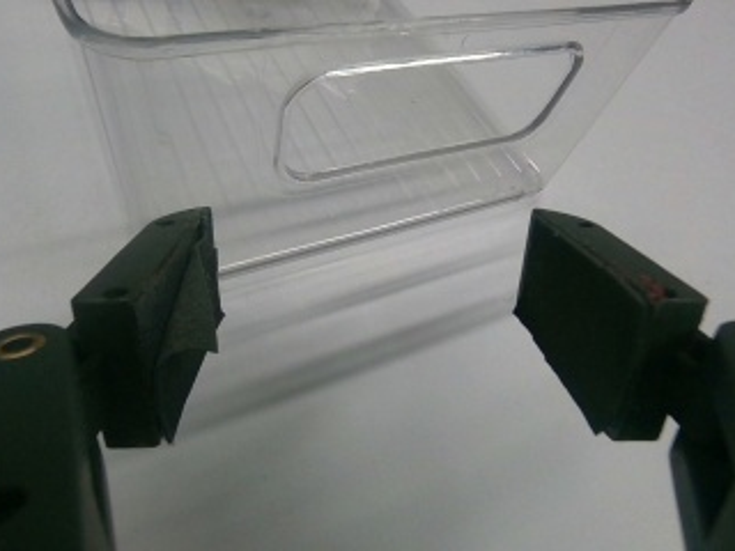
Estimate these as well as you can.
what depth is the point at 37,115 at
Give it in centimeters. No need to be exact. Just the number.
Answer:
17
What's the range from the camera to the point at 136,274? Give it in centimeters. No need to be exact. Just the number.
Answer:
8
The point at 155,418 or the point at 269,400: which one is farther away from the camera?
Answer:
point at 269,400
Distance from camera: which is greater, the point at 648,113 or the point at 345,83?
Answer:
point at 648,113
